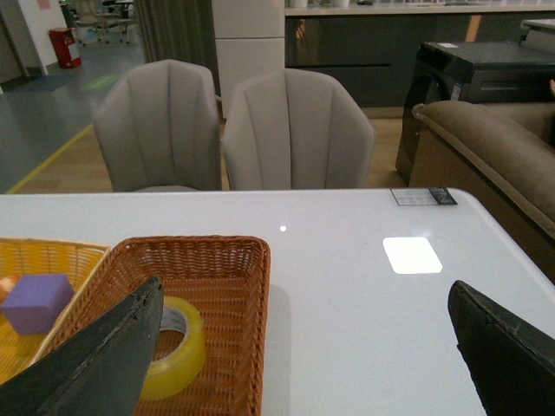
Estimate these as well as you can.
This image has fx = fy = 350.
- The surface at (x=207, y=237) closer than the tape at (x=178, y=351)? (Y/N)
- N.
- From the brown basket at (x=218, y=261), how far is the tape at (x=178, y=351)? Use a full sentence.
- As the crow flies, the brown basket at (x=218, y=261) to the tape at (x=178, y=351) is 18.0cm.
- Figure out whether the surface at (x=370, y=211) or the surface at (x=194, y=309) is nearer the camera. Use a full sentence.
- Of the two, the surface at (x=194, y=309) and the surface at (x=370, y=211), the one nearest the camera is the surface at (x=194, y=309).
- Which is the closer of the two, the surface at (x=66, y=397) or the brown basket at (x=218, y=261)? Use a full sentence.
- Between the surface at (x=66, y=397) and the brown basket at (x=218, y=261), the lens is nearest to the surface at (x=66, y=397).
